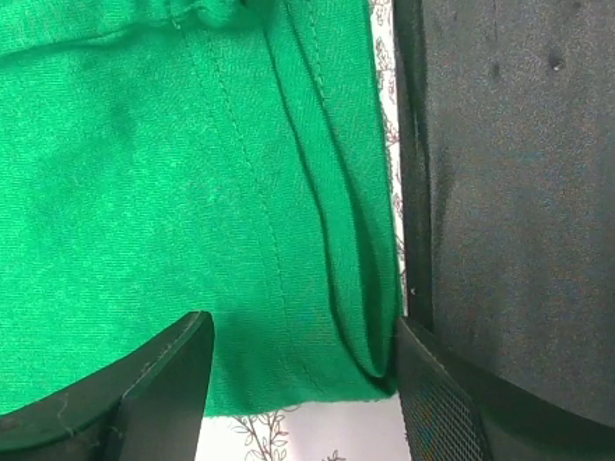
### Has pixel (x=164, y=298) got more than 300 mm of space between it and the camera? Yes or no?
No

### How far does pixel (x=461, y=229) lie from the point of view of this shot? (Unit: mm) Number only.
146

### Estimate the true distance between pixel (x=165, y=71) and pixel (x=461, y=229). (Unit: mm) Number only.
90

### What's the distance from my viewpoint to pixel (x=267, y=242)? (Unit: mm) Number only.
151

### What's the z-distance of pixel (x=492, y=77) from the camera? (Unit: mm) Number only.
140

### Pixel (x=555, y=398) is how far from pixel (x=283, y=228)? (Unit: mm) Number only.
87

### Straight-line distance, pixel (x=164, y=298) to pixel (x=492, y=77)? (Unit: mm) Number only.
107

